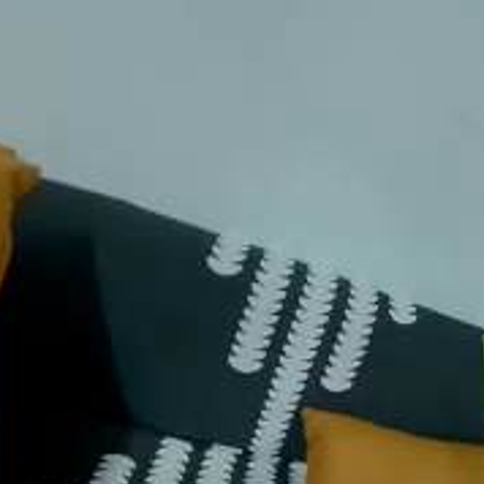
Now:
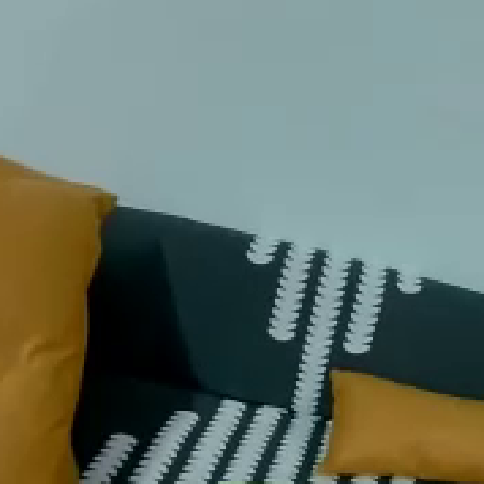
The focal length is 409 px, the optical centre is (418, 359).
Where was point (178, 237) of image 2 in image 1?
[115, 229]
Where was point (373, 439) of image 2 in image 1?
out of view
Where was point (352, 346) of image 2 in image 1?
[331, 383]
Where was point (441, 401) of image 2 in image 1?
[430, 447]
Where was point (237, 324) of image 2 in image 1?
[191, 349]
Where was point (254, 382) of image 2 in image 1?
[207, 419]
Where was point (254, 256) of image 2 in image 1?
[216, 264]
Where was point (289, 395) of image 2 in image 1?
[248, 434]
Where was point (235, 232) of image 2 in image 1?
[193, 229]
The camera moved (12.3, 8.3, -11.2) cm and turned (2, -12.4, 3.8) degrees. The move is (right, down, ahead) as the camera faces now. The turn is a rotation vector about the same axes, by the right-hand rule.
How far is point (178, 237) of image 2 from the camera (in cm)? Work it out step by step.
In image 1: (115, 229)
Lens distortion: too large to triangulate
Estimated depth ≈ 62.7 cm
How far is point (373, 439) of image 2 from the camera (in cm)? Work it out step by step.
In image 1: out of view, so can't triangulate
Estimated depth ≈ 64.1 cm
